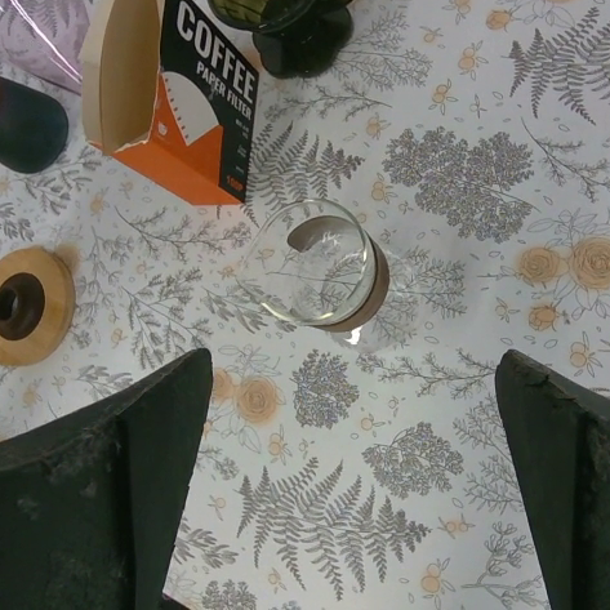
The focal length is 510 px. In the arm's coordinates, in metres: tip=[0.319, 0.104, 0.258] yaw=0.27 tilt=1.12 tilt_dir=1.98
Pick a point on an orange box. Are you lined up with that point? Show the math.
Orange box: at (170, 88)
Going straight down, the gripper lands at: (446, 390)
Error right in the picture ≈ -0.174 m
Error up in the picture ≈ 0.215 m
Picture right, in the arm's axes = (cos(yaw), sin(yaw)) = (cos(0.27), sin(0.27)) = (0.964, 0.267)
Picture up, in the arm's axes = (-sin(yaw), cos(yaw)) = (-0.267, 0.964)
Move = error right × picture right + error up × picture up = -0.174 × (0.964, 0.267) + 0.215 × (-0.267, 0.964) = (-0.225, 0.161) m
New position = tip + move = (0.319, 0.104) + (-0.225, 0.161) = (0.094, 0.265) m
Distance to move = √((-0.225)² + 0.161²) = 0.277 m
Lined up (within 0.02 m)? 0.277 ≥ 0.02, so no
